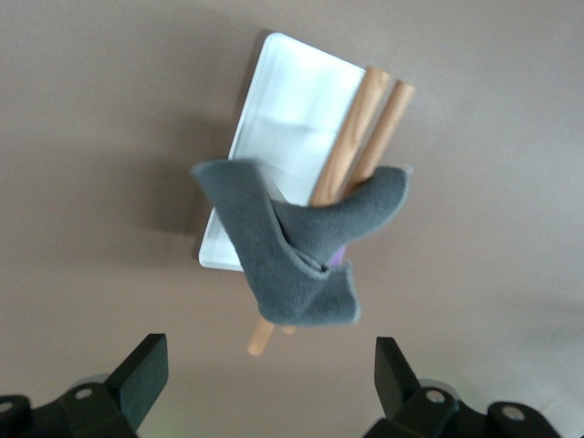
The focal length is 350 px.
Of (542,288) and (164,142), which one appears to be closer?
(164,142)

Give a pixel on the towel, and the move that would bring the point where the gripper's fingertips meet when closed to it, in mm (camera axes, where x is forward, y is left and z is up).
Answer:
(292,246), offset (86, -9, 45)

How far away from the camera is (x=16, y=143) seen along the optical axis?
277 mm

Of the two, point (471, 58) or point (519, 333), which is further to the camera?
point (519, 333)

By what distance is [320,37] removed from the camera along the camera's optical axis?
309mm

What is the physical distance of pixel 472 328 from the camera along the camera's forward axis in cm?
65.7

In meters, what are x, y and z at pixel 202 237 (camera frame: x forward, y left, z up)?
(0.375, 0.098, -0.016)

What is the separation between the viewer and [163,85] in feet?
0.948

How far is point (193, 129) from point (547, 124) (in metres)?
0.439

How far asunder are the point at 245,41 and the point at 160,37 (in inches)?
2.61

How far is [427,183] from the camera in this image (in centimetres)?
43.8

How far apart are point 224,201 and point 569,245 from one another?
64.1 centimetres

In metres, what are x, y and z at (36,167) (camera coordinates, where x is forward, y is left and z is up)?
(0.290, 0.214, 0.046)

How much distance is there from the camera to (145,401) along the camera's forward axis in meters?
0.131

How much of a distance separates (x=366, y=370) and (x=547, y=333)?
47.2 cm

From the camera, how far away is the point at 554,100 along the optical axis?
433 millimetres

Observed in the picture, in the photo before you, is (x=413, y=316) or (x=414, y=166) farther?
(x=413, y=316)

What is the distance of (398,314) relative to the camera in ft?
1.836
